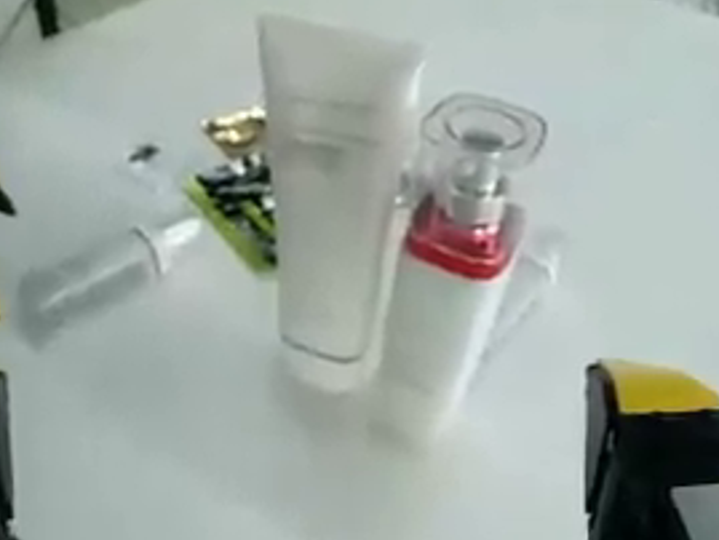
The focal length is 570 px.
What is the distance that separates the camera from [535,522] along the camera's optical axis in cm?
24.4

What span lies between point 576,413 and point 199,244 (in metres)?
0.256

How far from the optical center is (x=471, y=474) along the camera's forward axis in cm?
26.2

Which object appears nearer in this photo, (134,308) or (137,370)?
(137,370)

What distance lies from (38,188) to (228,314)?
0.673 ft

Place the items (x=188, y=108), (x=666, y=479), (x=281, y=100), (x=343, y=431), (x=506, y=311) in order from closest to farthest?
(x=666, y=479) → (x=281, y=100) → (x=343, y=431) → (x=506, y=311) → (x=188, y=108)

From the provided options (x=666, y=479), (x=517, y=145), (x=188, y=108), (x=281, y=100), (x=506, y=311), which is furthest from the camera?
(x=188, y=108)

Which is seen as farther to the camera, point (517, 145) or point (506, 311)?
point (506, 311)

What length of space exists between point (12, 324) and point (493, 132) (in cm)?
29.2

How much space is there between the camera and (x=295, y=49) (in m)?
0.181

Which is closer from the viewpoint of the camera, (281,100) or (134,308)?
(281,100)

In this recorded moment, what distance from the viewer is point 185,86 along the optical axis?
533 millimetres

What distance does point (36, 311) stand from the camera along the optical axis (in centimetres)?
28.3

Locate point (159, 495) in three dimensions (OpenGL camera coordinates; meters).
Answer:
(-0.088, -0.111, -0.241)

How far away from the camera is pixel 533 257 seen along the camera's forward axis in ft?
1.110

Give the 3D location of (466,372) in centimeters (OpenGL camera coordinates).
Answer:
(4.5, -4.5, -23.7)

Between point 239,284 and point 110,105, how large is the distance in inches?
10.97

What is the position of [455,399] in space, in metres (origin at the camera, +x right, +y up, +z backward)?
(0.044, -0.060, -0.252)

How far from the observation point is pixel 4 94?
19.67 inches

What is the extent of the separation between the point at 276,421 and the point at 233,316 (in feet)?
0.248

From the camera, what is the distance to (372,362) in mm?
310

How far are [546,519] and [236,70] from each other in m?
0.511

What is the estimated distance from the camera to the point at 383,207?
21.0 centimetres
